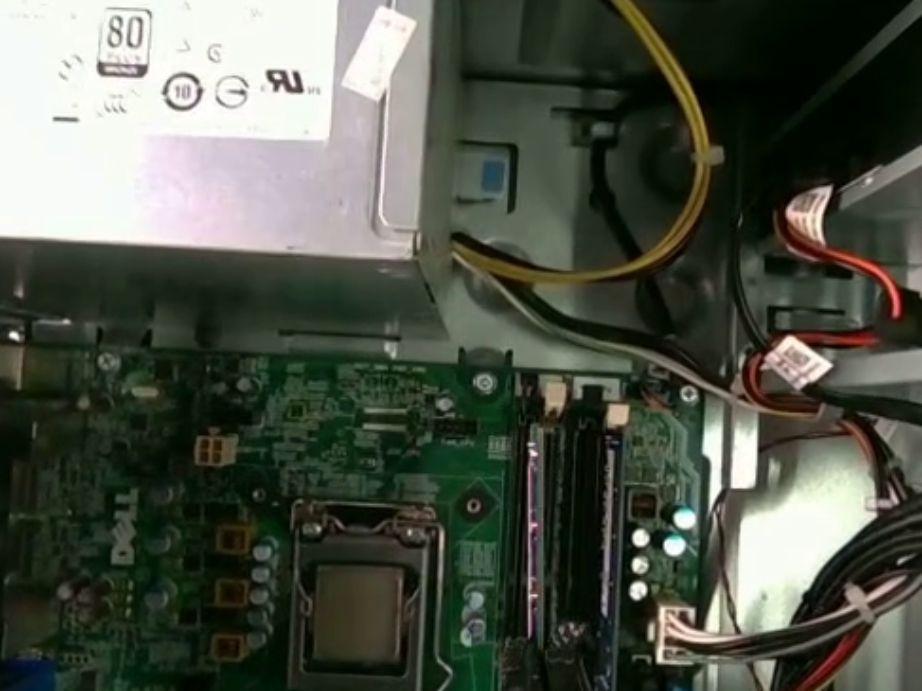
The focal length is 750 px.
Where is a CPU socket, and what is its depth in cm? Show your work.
Position in the image: (366, 561)
Opposite edges: (292, 600), (439, 604)
Span in the image = sqrt((439 - 292)^2 + (604 - 600)^2) = 147 px
Physical span: about 5.1 cm
Depth = focal length * physical span / span in the image = 750 * 5.1 / 147 = 26.0 cm
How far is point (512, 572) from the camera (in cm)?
26.0
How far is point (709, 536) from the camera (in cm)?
27.7
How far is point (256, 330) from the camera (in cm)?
27.3
